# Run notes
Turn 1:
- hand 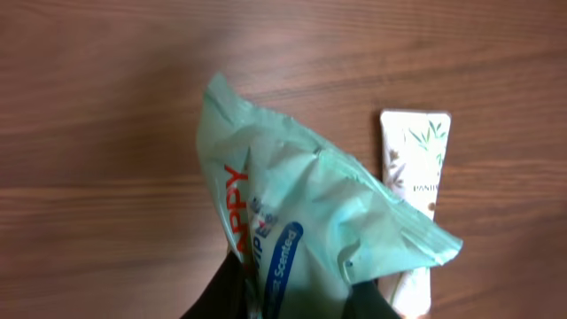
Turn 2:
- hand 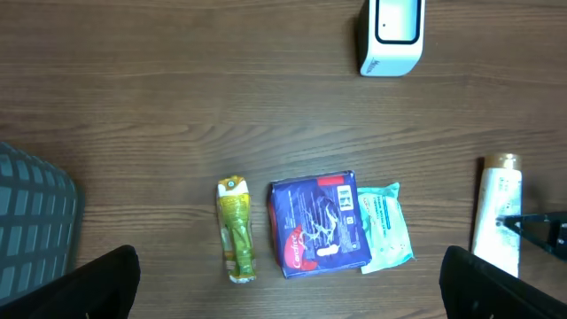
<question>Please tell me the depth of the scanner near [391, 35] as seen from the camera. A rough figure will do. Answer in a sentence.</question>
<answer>Its depth is about 44 centimetres.</answer>
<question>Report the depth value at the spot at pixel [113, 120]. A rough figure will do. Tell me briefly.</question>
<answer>Close to 44 centimetres.</answer>
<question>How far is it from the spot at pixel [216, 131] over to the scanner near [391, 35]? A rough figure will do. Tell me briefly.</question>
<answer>About 31 centimetres.</answer>
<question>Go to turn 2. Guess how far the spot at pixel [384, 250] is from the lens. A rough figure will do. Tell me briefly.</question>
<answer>Roughly 41 centimetres.</answer>
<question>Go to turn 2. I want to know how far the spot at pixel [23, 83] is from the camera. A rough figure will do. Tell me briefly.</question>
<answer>Estimated at 44 centimetres.</answer>
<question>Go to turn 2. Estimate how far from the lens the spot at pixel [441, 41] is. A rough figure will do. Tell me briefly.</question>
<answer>Around 52 centimetres.</answer>
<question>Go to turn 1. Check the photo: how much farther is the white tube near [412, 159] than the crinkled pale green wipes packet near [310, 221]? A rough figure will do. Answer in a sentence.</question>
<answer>It's 18 centimetres farther away.</answer>
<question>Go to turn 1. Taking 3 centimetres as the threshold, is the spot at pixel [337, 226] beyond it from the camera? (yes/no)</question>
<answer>Yes</answer>
